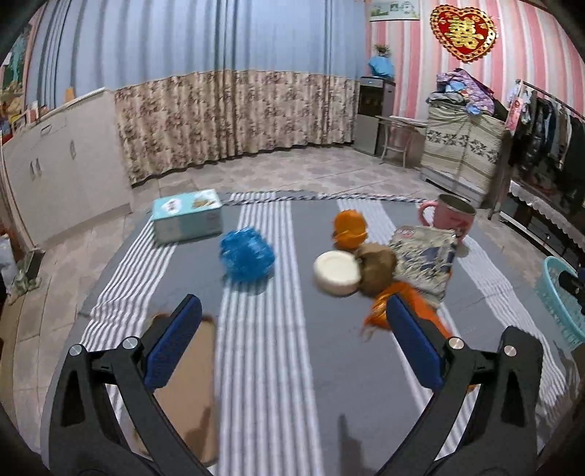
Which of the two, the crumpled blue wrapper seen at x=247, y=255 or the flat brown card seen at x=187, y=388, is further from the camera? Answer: crumpled blue wrapper
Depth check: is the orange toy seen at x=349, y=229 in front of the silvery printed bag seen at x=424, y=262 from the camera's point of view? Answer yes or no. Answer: No
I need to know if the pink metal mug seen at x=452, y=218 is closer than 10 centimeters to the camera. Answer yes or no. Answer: No
